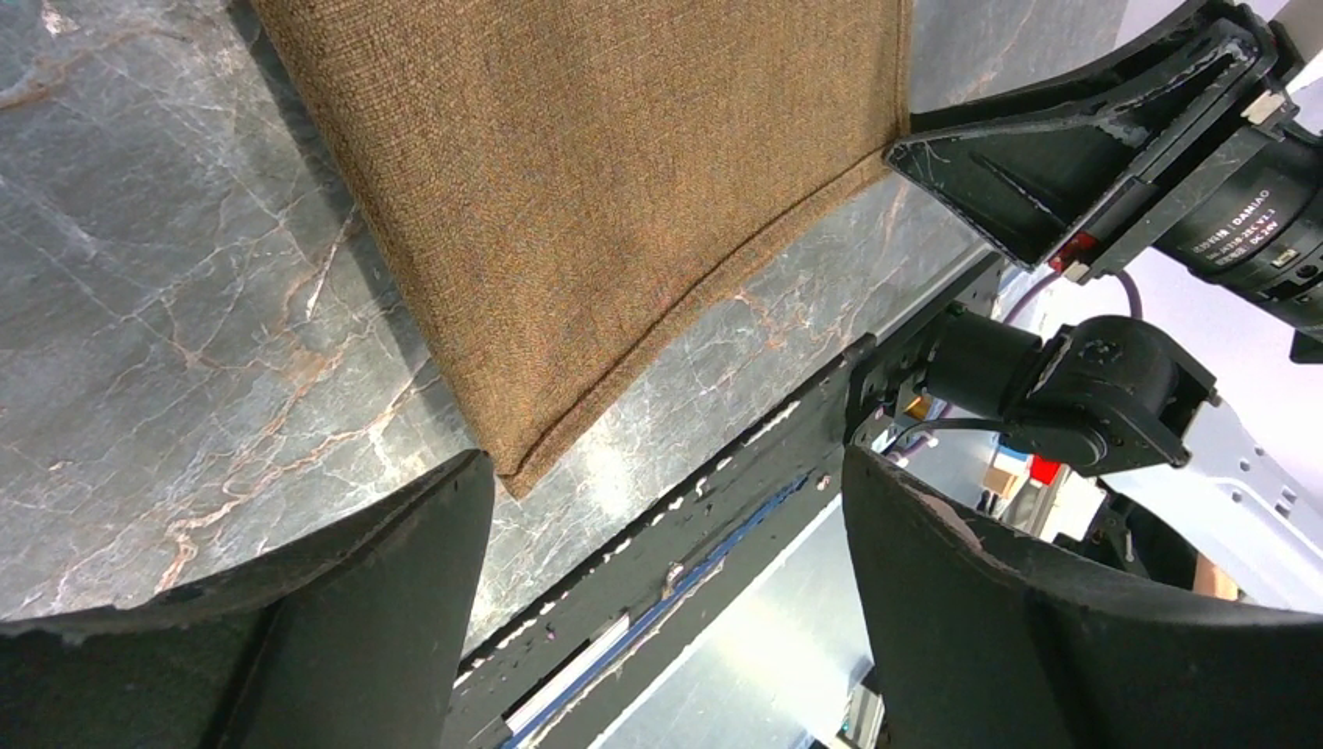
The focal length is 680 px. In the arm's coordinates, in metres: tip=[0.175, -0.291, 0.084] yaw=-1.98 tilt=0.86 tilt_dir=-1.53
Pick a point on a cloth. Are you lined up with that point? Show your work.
Cloth: pixel (595, 149)
Spot straight below the gripper: (500, 363)
Error right in the picture: about 0.045 m
Error up in the picture: about 0.050 m
Picture right, in the arm's axes = (cos(yaw), sin(yaw)) = (cos(-1.98), sin(-1.98)) = (-0.398, -0.917)
Picture up, in the arm's axes = (-sin(yaw), cos(yaw)) = (0.917, -0.398)
Move = error right * picture right + error up * picture up = 0.045 * (-0.398, -0.917) + 0.050 * (0.917, -0.398) = (0.028, -0.061) m
Goal = tip + move = (0.175, -0.291) + (0.028, -0.061) = (0.203, -0.352) m
Length of the move = sqrt(0.028^2 + (-0.061)^2) = 0.067 m
Lined up (within 0.02 m)? 0.067 >= 0.02, so no
